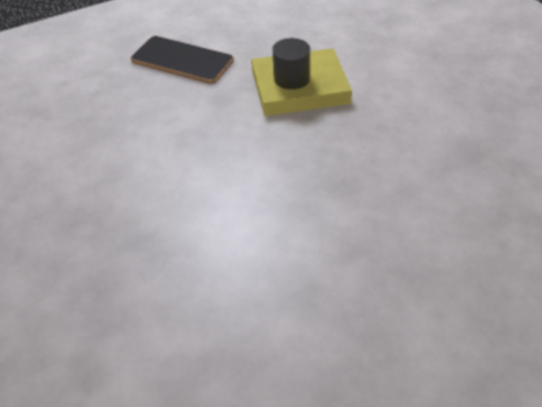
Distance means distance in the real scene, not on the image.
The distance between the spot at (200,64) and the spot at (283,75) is 14.8 cm.
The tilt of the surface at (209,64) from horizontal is 0°.
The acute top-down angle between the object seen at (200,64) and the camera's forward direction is 62°.
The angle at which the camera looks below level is 48°.
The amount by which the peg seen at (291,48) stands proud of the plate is 4.8 cm.
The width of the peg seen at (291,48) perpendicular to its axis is 5.1 cm.
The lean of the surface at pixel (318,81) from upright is 90°.
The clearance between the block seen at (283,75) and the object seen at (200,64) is 3.4 cm.
